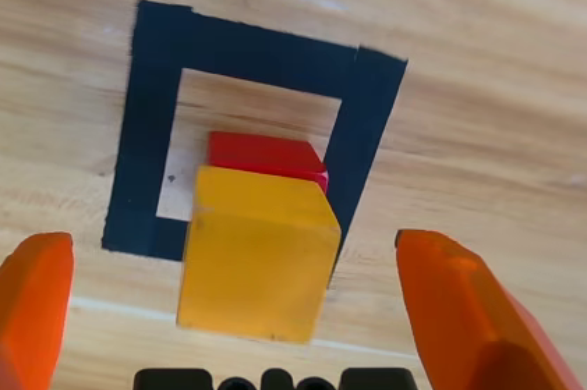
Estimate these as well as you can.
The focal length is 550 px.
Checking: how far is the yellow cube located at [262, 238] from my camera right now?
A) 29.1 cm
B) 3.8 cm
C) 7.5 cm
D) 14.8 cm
D) 14.8 cm
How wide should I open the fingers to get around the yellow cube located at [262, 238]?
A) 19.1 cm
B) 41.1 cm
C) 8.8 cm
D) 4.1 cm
D) 4.1 cm
